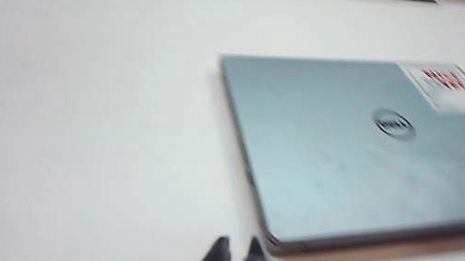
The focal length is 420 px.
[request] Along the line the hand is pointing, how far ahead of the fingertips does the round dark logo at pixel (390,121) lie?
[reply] Around 29.9 centimetres forward.
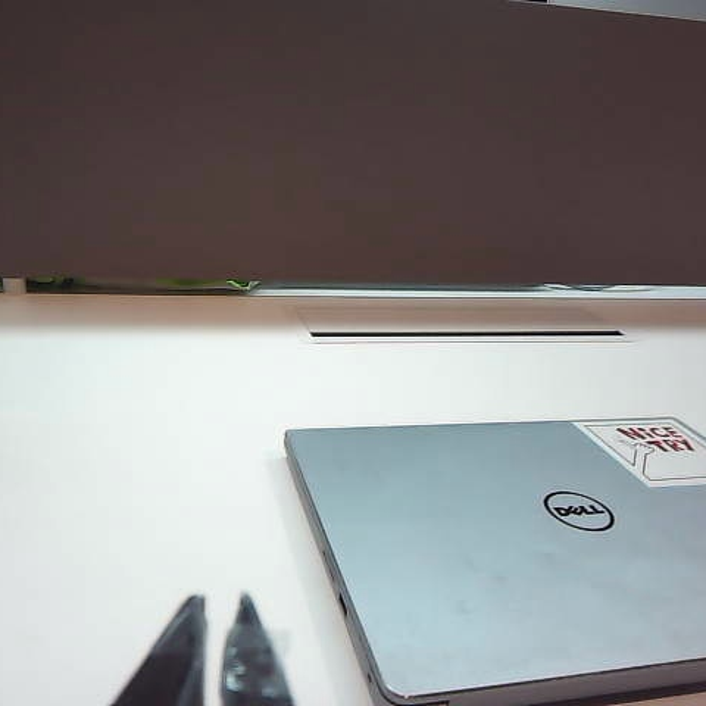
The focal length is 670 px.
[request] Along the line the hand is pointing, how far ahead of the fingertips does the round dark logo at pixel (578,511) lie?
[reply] Around 25.1 centimetres forward.
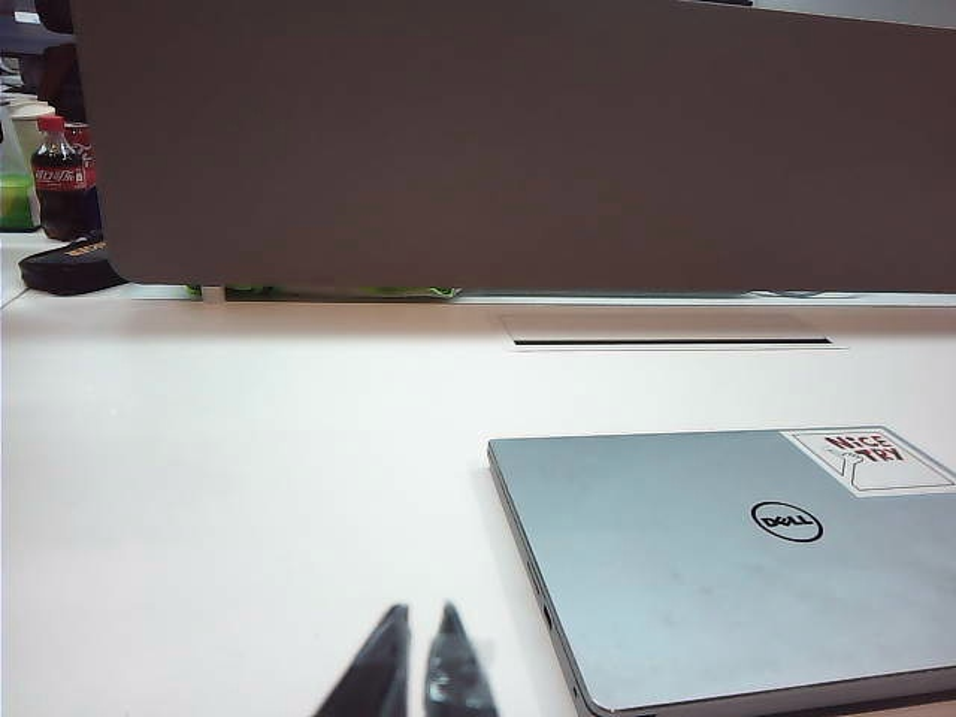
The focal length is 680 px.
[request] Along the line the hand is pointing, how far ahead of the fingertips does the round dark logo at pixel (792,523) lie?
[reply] Around 24.8 centimetres forward.
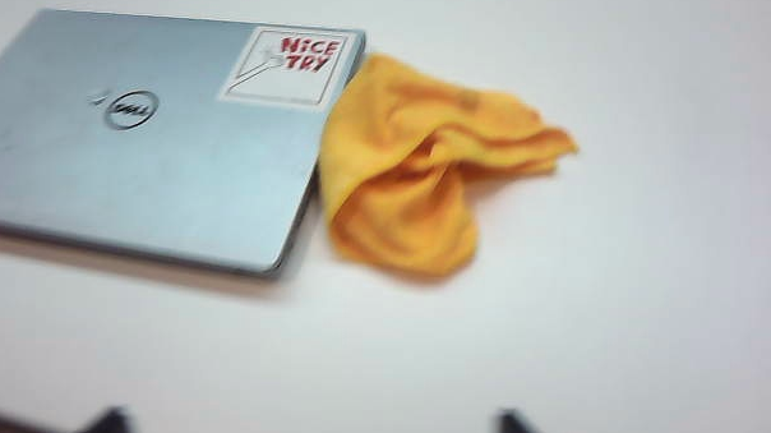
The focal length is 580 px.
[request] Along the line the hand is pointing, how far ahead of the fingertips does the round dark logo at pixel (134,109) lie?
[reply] Around 36.2 centimetres forward.
